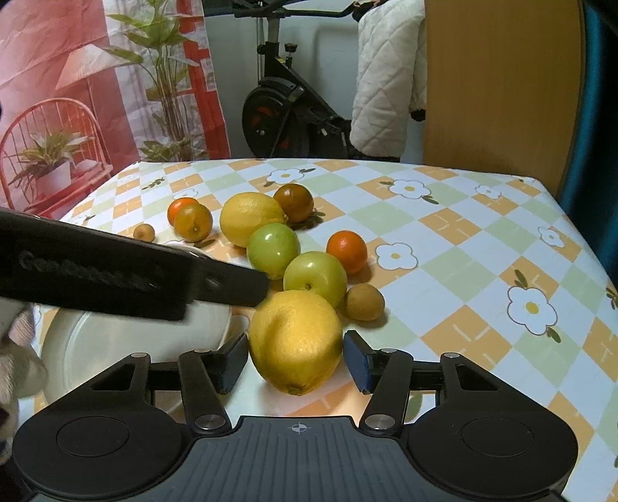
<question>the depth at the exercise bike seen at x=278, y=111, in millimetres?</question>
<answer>around 1139 mm</answer>
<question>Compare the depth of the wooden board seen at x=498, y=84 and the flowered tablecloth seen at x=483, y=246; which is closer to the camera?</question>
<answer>the flowered tablecloth</answer>
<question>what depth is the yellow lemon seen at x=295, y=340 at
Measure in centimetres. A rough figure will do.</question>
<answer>around 13 cm</answer>
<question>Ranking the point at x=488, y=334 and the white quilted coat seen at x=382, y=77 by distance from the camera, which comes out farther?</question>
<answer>the white quilted coat seen at x=382, y=77</answer>
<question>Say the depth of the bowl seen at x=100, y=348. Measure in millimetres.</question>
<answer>around 207 mm</answer>
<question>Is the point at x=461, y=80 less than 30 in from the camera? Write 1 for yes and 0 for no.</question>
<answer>1</answer>
